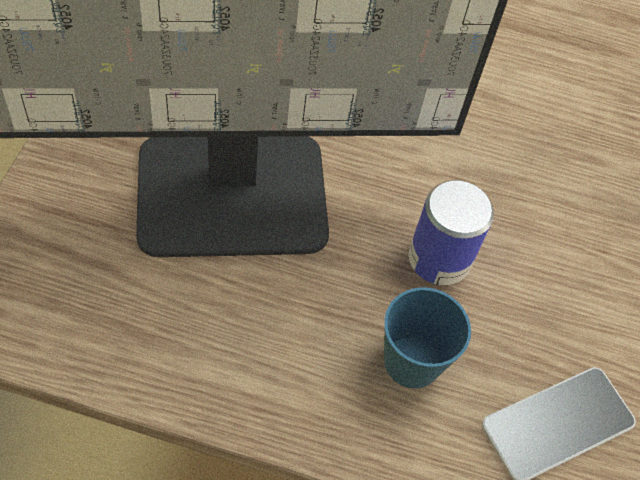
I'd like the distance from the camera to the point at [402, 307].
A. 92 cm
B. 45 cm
A
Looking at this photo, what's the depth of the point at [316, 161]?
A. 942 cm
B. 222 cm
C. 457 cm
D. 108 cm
D
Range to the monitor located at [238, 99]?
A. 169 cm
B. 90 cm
B
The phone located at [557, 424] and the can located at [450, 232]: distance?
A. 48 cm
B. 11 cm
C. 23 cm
C
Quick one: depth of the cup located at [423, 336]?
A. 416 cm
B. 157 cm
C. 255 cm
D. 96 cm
D
